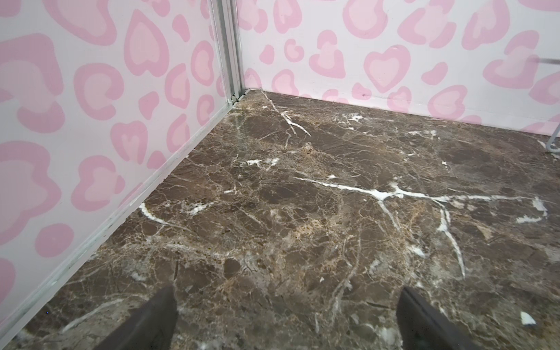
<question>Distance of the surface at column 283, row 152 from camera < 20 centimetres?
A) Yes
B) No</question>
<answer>B) No</answer>
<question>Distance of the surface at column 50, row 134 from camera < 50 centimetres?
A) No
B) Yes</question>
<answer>B) Yes</answer>
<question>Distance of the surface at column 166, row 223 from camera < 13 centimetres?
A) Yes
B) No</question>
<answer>B) No</answer>
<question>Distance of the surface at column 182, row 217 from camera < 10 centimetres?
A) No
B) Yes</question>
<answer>A) No</answer>
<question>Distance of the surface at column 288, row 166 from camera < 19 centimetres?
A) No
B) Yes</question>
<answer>A) No</answer>
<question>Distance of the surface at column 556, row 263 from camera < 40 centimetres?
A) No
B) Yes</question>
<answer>B) Yes</answer>
